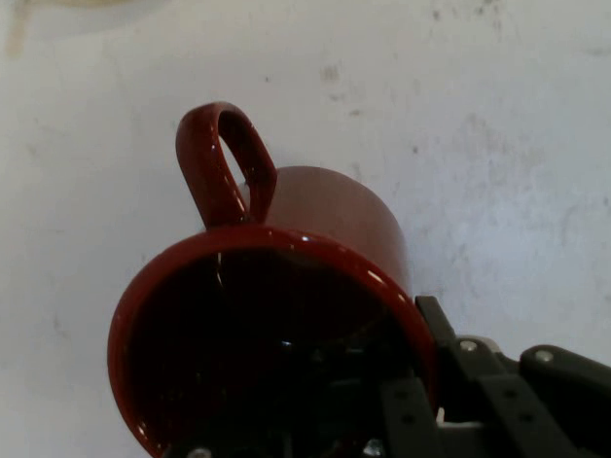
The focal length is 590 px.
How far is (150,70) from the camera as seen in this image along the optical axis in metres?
0.324

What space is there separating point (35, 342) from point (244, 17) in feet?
0.670

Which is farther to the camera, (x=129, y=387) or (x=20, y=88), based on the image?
(x=20, y=88)

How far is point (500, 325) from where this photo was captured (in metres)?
0.271

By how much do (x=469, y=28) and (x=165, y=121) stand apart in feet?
0.541

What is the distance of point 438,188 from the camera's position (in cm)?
28.7

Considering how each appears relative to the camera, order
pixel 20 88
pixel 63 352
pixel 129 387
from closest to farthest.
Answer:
1. pixel 129 387
2. pixel 63 352
3. pixel 20 88

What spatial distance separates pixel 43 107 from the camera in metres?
0.331

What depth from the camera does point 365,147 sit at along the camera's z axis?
29.7 centimetres

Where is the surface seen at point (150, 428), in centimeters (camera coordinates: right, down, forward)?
(-4.4, 5.6, 16.7)

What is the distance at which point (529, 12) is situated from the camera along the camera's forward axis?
29.8 cm

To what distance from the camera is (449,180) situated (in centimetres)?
28.7

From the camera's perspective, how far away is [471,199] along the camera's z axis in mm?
284

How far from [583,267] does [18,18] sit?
0.332 m

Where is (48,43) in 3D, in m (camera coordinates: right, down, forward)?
(-0.146, -0.106, 0.338)

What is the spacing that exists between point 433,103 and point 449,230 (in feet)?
0.215

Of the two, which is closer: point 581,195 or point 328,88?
point 581,195

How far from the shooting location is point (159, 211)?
308mm

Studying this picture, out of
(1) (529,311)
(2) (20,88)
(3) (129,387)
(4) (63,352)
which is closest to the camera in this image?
(3) (129,387)

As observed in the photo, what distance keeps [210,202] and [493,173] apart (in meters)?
0.181

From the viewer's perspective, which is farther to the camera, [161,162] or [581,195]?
[161,162]

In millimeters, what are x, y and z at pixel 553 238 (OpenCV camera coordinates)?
(114, 5, 274)

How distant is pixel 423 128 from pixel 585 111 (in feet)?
0.247
